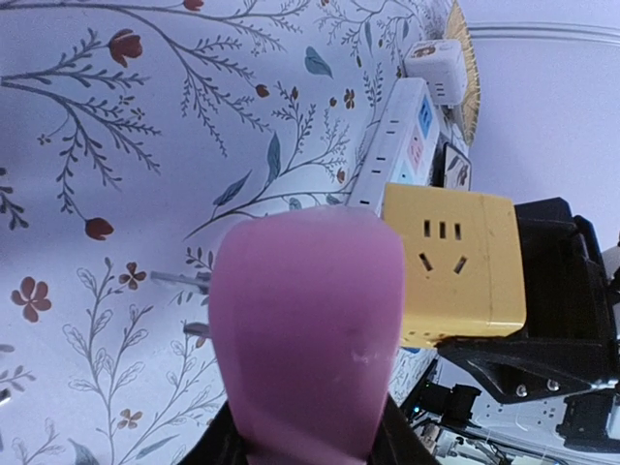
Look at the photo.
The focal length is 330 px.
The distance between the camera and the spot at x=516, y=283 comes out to 10.8cm.
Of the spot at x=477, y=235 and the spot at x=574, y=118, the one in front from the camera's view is the spot at x=477, y=235.
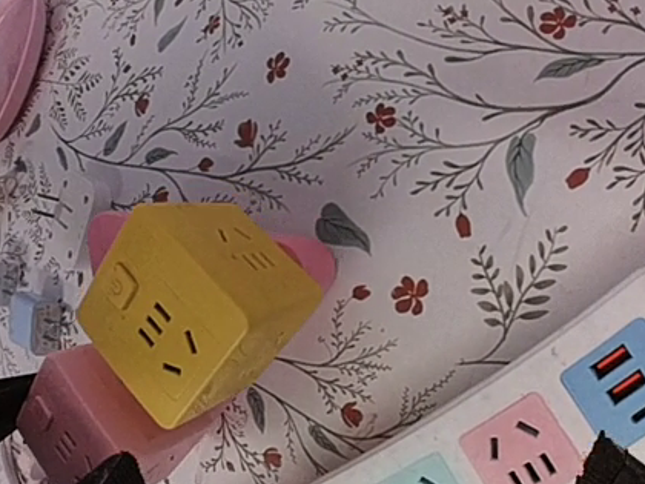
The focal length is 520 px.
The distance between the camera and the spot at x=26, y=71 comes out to 41.8cm.
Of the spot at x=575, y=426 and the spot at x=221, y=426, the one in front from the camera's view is the spot at x=575, y=426.
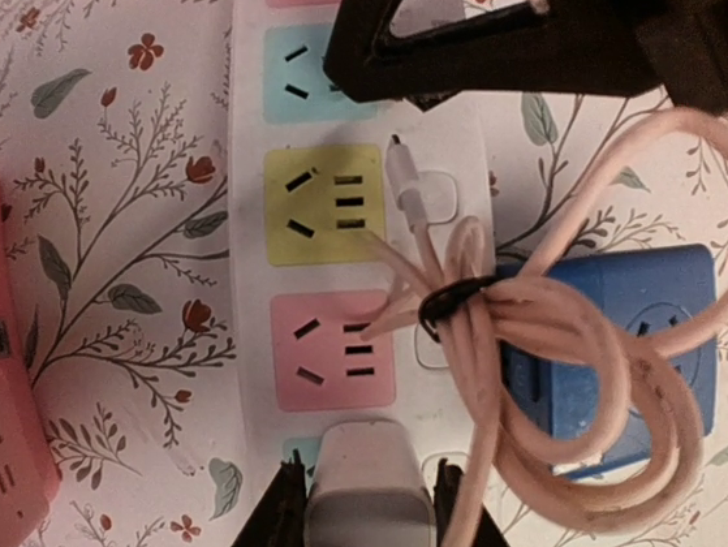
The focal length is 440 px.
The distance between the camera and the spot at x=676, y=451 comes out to 6.1cm.
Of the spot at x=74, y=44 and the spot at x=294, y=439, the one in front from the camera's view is the spot at x=294, y=439.
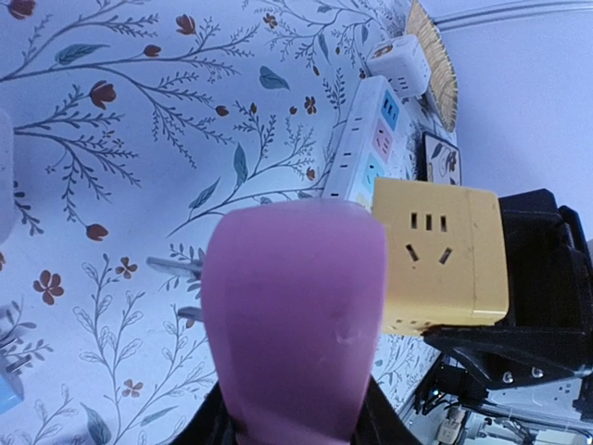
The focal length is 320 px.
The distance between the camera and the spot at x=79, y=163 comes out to 13.6cm.
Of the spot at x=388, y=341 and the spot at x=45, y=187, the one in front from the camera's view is the spot at x=45, y=187.
